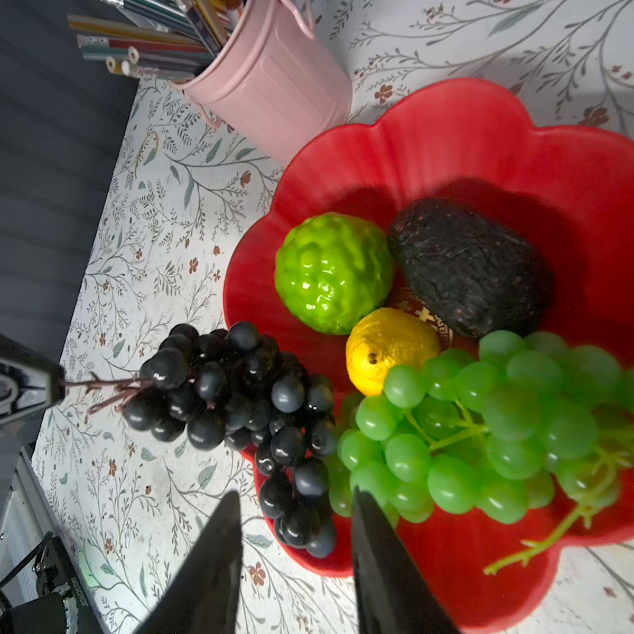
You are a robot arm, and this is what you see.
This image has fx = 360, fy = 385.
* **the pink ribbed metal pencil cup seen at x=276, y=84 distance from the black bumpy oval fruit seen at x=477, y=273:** 18.0 centimetres.
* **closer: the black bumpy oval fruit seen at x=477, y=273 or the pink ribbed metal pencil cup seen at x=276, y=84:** The black bumpy oval fruit.
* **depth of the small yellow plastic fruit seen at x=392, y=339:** 18.0 centimetres.
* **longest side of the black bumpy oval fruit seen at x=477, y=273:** 8.3 centimetres.
